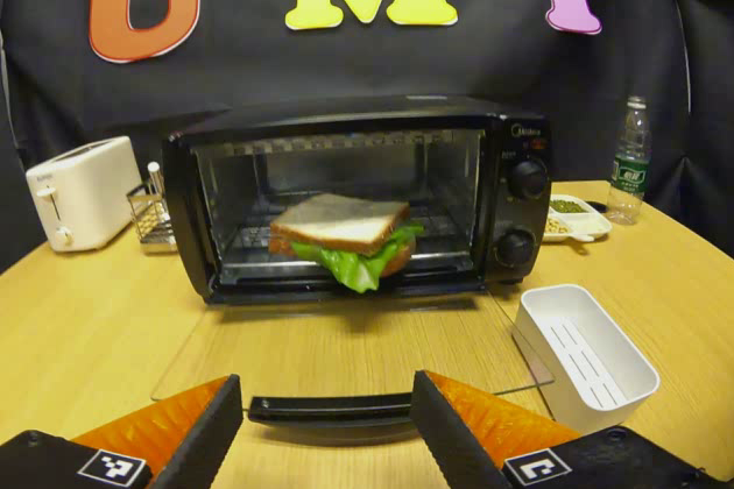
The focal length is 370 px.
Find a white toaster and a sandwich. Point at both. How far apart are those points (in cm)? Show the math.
White toaster: pixel (84, 181), depth ≈ 46.4 cm
Sandwich: pixel (348, 233), depth ≈ 32.2 cm
Difference across the image ≈ 39.1 cm
Depth difference = 46.4 − 32.2 = 14.2 cm
Straight-line distance = √(difference across the image² + depth difference²) = √(39.1² + 14.2²) = 41.6 cm
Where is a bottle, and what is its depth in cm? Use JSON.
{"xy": [633, 146], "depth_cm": 40.1}
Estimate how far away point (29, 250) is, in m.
0.711
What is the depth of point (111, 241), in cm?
55.3
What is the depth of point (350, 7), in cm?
60.1
